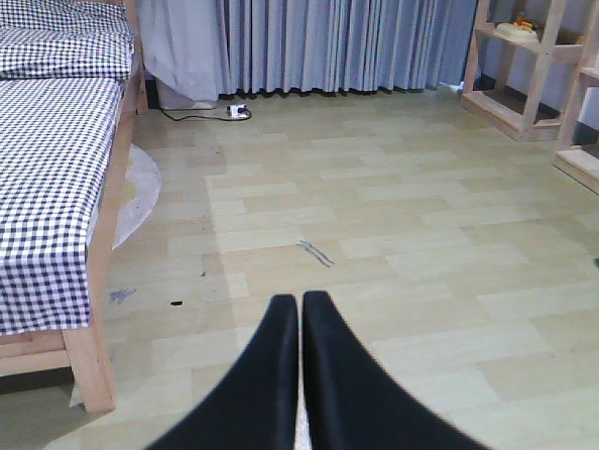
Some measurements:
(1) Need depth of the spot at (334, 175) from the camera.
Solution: 226.7 cm
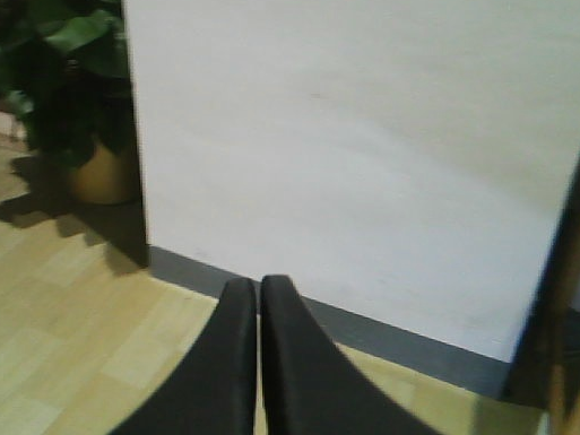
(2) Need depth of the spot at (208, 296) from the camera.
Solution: 149.8 cm
